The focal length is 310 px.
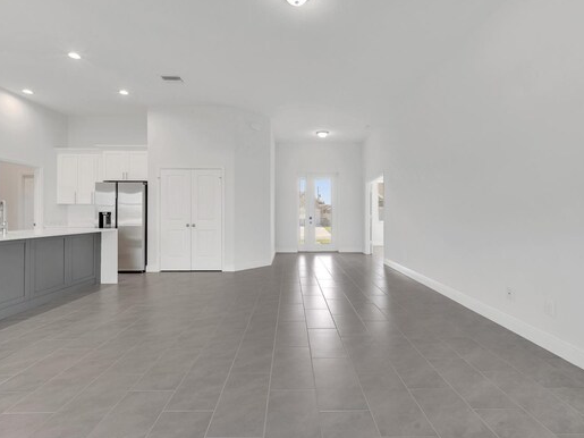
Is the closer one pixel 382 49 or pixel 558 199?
pixel 558 199

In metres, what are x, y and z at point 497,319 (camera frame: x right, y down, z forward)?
(2.10, 1.02, 3.11)

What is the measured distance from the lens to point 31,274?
12.3 ft

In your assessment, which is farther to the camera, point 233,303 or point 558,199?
point 233,303

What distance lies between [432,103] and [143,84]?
4.59 metres

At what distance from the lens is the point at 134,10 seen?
124 inches

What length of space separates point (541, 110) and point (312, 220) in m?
6.95

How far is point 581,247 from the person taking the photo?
87.7 inches

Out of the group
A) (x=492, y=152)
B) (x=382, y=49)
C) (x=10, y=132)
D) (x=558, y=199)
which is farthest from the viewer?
(x=10, y=132)

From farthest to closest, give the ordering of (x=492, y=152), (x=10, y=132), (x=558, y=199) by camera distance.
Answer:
(x=10, y=132)
(x=492, y=152)
(x=558, y=199)

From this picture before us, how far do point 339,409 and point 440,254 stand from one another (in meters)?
3.13

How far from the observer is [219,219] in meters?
6.19

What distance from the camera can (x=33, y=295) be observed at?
3.80m

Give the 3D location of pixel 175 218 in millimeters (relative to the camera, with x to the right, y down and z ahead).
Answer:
(-2313, -21, 6141)

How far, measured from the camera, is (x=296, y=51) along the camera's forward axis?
3.89 m

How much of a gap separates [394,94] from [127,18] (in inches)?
161

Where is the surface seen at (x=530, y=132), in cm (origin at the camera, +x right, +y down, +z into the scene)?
(211, -77, 264)

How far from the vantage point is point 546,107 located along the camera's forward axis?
8.09 ft

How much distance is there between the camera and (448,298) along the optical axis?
4.00m

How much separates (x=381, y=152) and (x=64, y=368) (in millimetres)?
6456

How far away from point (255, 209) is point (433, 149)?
363 centimetres

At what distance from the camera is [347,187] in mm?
9096

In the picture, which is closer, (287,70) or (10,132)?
(287,70)
